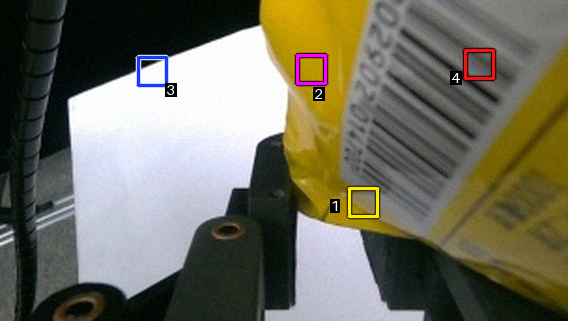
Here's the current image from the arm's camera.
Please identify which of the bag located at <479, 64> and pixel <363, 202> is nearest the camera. bag located at <479, 64>
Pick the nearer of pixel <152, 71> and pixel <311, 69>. pixel <311, 69>
